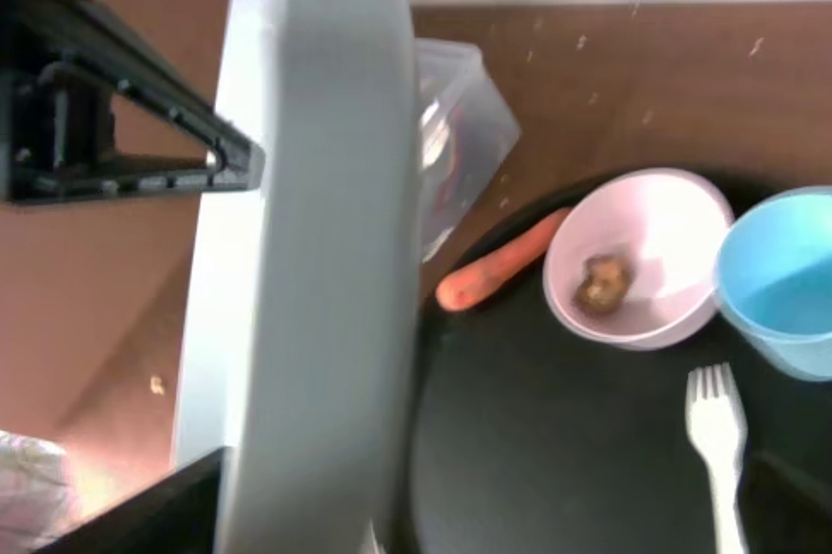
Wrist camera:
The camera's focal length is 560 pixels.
(1) Suppose a calibration error shifted a marker from the light blue cup to the carrot. In which direction is the shift, left or right?
Solution: left
(2) Shifting the light blue cup which way, right or left in the camera view, would widen the horizontal gap between it and the carrot?
Solution: right
(3) Would the round tray @ (557, 488) be on the left or right hand side of a person looking over the camera's shoulder?
Solution: right
(4) If you guide a person sharing the camera's view toward the round tray @ (557, 488) by clock directions, with 12 straight ahead, is it closer to 9 o'clock or 3 o'clock?
Solution: 3 o'clock
